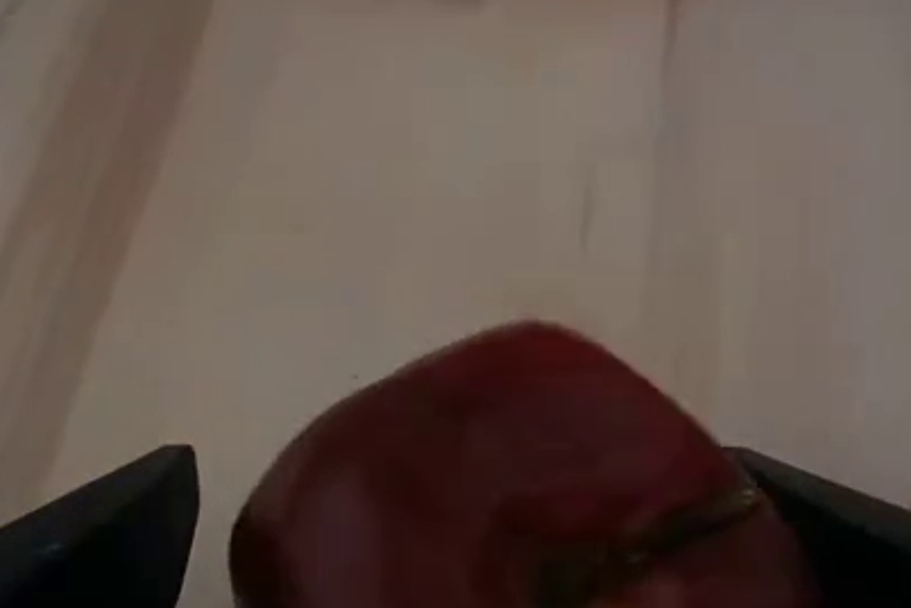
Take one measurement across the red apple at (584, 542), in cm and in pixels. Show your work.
True size ≈ 5.9 cm
Endpoints: (232, 542), (794, 542)
Size in pixels = 794 - 232 = 562 px
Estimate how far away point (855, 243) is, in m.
0.160
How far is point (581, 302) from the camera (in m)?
0.153
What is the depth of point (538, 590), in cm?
6.9
